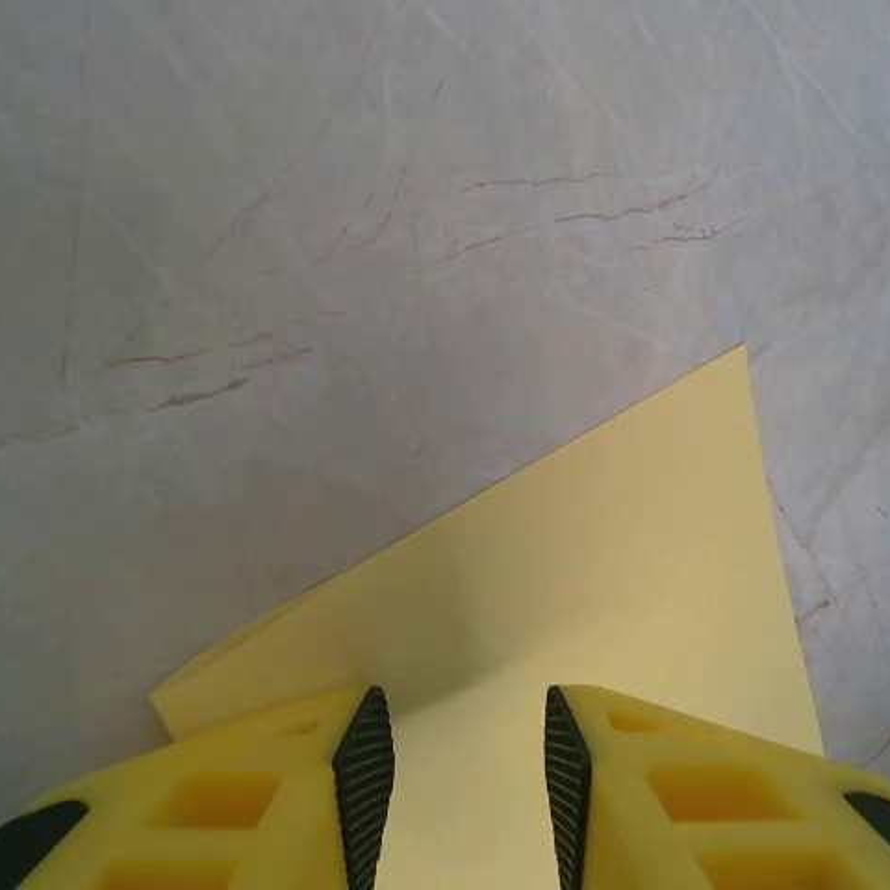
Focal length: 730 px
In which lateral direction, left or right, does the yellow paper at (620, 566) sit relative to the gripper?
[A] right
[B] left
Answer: [A]
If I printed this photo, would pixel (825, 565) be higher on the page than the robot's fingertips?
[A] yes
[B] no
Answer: [A]
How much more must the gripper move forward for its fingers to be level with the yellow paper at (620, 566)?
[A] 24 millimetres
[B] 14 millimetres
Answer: [A]
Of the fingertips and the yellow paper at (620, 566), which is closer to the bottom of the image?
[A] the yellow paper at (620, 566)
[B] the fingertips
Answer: [B]
